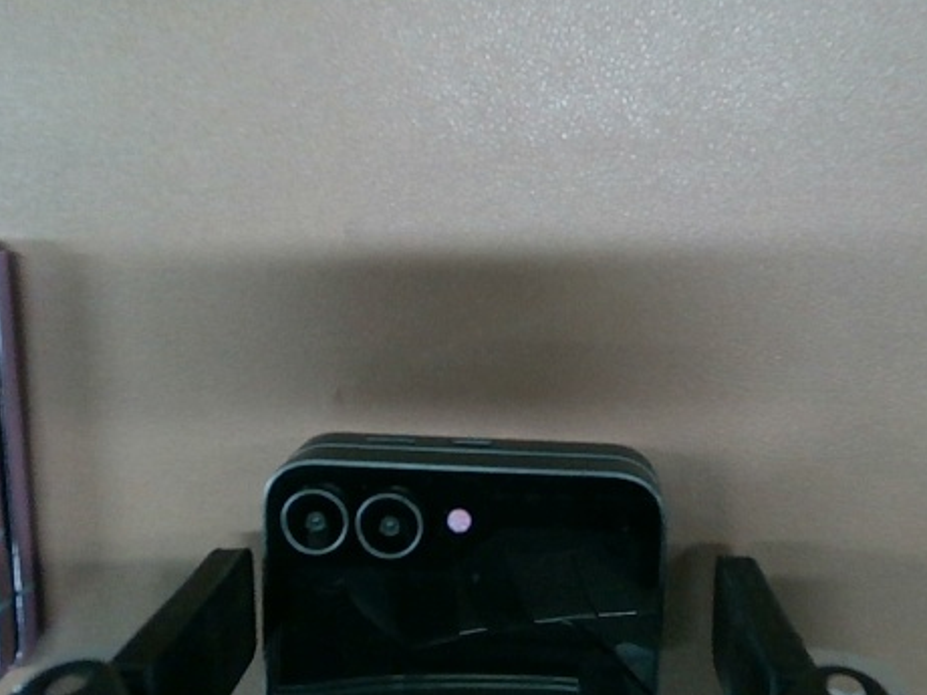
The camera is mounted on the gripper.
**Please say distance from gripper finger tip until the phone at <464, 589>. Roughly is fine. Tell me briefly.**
Estimated at 29 millimetres.

